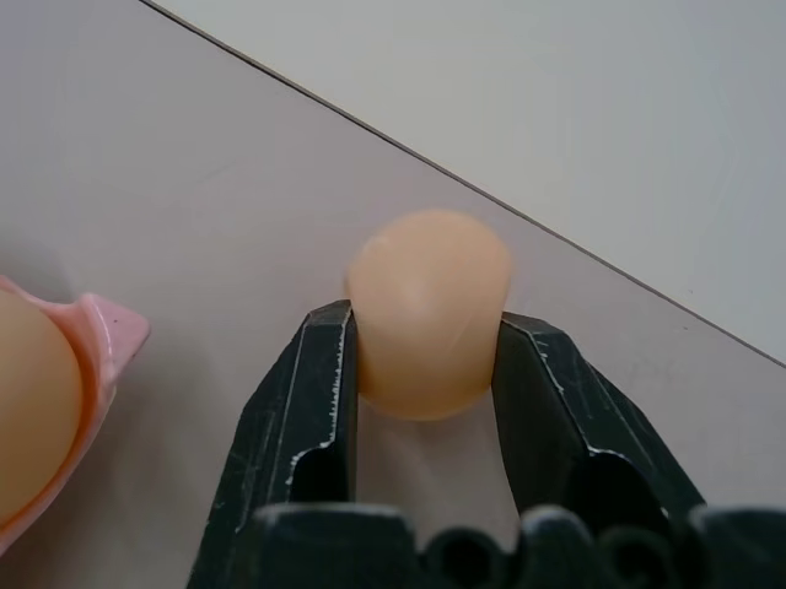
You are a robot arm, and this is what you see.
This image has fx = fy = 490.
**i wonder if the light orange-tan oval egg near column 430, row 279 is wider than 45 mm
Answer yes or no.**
No

